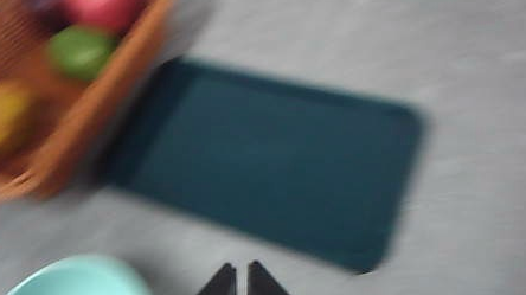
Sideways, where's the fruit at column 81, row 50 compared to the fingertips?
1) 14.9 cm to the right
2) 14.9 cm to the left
2
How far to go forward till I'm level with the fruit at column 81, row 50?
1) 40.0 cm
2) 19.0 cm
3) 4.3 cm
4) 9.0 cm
1
